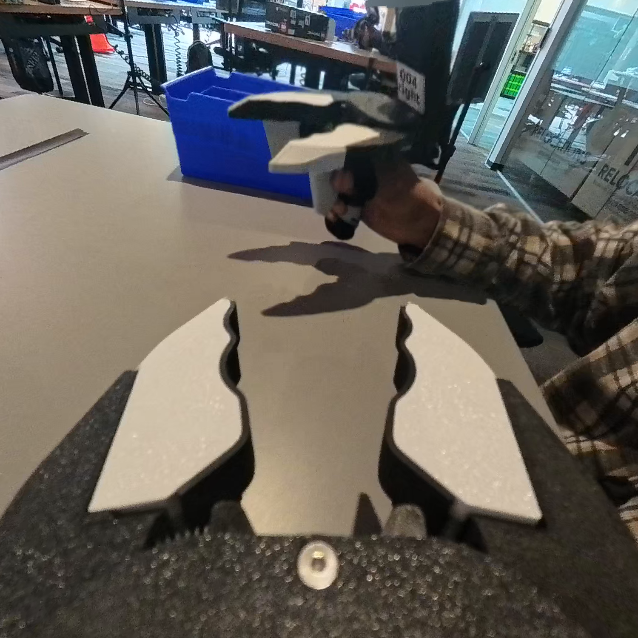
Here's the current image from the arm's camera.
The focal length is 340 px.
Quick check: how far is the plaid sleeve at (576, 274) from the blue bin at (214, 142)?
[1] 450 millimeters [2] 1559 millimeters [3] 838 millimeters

1

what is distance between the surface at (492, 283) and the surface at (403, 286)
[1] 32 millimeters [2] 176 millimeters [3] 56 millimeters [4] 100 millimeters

4

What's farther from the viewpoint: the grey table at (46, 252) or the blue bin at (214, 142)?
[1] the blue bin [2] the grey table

1

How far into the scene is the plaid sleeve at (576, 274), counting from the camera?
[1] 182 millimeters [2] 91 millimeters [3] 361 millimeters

3

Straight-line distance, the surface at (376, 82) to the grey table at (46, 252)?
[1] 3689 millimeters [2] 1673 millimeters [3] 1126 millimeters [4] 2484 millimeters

2

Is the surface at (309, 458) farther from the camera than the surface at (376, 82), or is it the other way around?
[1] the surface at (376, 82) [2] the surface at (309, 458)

1

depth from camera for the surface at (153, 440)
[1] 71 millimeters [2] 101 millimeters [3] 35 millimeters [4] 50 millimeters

1

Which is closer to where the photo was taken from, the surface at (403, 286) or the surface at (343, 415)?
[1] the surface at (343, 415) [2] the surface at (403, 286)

1

